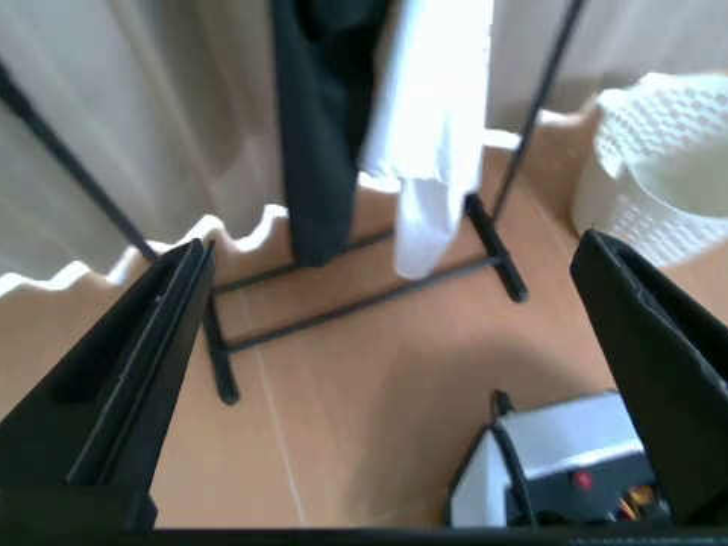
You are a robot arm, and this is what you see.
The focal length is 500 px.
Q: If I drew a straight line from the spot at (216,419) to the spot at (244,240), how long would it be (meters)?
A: ~0.488 m
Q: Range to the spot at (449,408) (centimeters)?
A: 112.7 cm, roughly.
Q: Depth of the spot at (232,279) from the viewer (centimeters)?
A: Somewhere near 131.5 cm.
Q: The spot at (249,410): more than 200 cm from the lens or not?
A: No
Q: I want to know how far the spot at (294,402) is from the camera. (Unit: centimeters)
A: About 115.4 cm.
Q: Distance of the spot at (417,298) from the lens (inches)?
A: Approximately 49.2 in.
